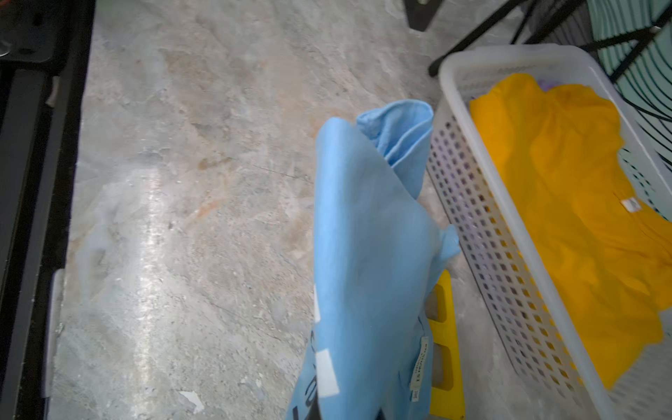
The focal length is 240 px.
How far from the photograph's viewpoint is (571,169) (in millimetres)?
259

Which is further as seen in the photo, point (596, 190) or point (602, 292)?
point (596, 190)

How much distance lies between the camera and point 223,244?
0.690 ft

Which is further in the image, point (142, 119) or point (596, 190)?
point (596, 190)

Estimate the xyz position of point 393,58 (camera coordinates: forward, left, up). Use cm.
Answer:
(30.5, -7.3, 18.2)

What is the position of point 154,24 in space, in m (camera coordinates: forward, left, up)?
(0.227, 0.178, 0.167)

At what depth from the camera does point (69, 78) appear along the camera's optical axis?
0.200 meters

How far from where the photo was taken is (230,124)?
22.9cm

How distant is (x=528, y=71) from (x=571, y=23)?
30.3cm

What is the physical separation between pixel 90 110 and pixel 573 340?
43.6 cm

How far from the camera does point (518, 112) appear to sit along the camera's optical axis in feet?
0.792

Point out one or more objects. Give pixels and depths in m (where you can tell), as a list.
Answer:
- bunched light blue t-shirt (366, 233)
- basket (483, 224): 0.243 m

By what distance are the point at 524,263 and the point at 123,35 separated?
0.415m

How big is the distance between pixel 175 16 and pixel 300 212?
222mm

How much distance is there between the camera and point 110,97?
0.205 metres

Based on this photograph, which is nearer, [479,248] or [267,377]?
[267,377]

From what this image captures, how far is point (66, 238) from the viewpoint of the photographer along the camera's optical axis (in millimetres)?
181

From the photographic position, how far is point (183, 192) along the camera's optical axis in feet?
0.681
